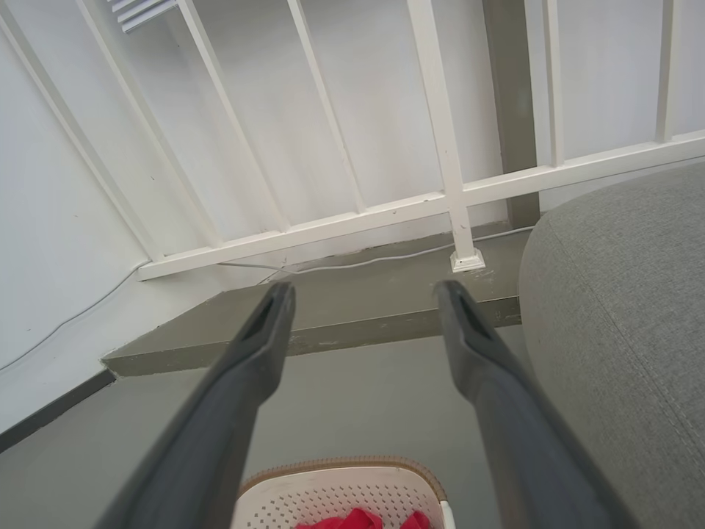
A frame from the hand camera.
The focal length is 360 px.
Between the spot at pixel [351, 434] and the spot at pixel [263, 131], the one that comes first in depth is the spot at pixel [351, 434].
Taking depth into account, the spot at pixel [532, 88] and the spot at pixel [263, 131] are 678 millimetres apart.
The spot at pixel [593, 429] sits 282 millimetres from the camera.
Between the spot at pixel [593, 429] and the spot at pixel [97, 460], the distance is 954 millimetres.
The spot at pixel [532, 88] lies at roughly 795 millimetres from the camera.
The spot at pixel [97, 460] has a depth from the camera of 780 millimetres.
